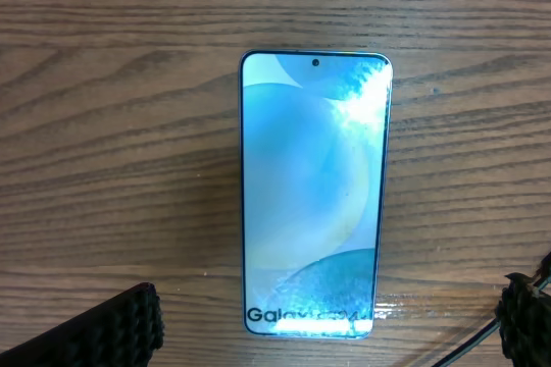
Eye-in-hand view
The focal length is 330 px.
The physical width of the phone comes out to 73 mm.
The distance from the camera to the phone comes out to 163 mm.
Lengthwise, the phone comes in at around 157 mm.
